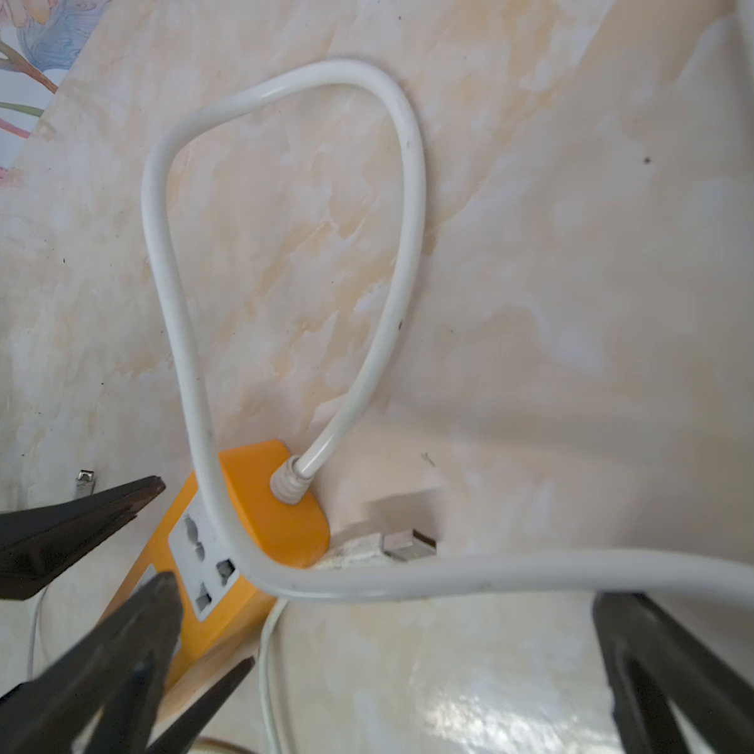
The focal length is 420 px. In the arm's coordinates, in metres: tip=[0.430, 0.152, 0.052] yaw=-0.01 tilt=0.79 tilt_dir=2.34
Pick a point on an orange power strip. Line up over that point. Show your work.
Orange power strip: pixel (283, 523)
Going straight down, the gripper lands at: (465, 550)
Offset right in the image ≈ -0.058 m
Offset up in the image ≈ 0.001 m
Image right, in the arm's axes = (cos(yaw), sin(yaw)) = (cos(-0.01), sin(-0.01)) = (1.000, -0.010)
Image up, in the arm's axes = (-sin(yaw), cos(yaw)) = (0.010, 1.000)
Move = offset right * image right + offset up * image up = -0.058 * (1.000, -0.010) + 0.001 * (0.010, 1.000) = (-0.058, 0.002) m
Target = tip + move = (0.430, 0.152) + (-0.058, 0.002) = (0.372, 0.154) m
Length of the move = sqrt((-0.058)^2 + 0.002^2) = 0.058 m
Already lined up (within 0.02 m)? 0.058 >= 0.02, so no
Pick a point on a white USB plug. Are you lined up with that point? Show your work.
White USB plug: pixel (408, 543)
Going straight down, the gripper lands at: (465, 550)
Offset right in the image ≈ -0.018 m
Offset up in the image ≈ -0.001 m
Image right, in the arm's axes = (cos(yaw), sin(yaw)) = (cos(-0.01), sin(-0.01)) = (1.000, -0.010)
Image up, in the arm's axes = (-sin(yaw), cos(yaw)) = (0.010, 1.000)
Move = offset right * image right + offset up * image up = -0.018 * (1.000, -0.010) + (-0.001) * (0.010, 1.000) = (-0.018, -0.001) m
Target = tip + move = (0.430, 0.152) + (-0.018, -0.001) = (0.412, 0.151) m
Length of the move = sqrt((-0.018)^2 + (-0.001)^2) = 0.018 m
Lined up (within 0.02 m)? 0.018 < 0.02, so yes
